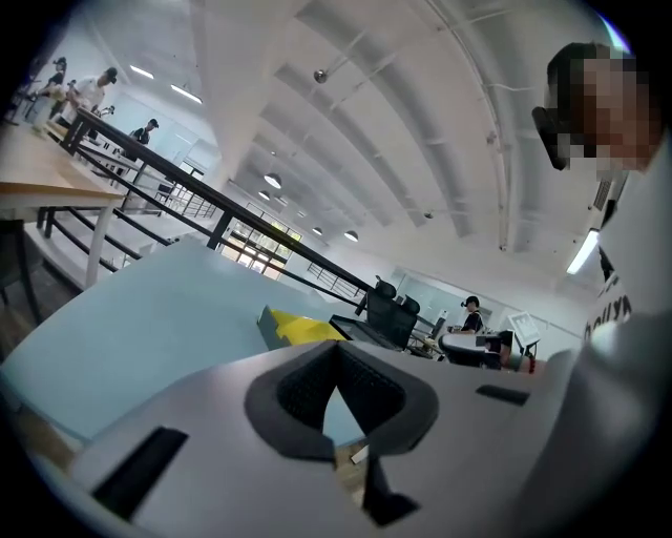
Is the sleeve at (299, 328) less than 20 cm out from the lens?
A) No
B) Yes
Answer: A) No
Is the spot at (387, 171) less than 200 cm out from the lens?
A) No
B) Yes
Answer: A) No
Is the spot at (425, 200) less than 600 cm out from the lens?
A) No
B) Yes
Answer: B) Yes
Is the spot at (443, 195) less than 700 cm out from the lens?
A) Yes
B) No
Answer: A) Yes
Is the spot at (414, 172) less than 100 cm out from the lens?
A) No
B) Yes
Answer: A) No
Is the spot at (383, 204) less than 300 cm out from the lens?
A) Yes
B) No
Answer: B) No
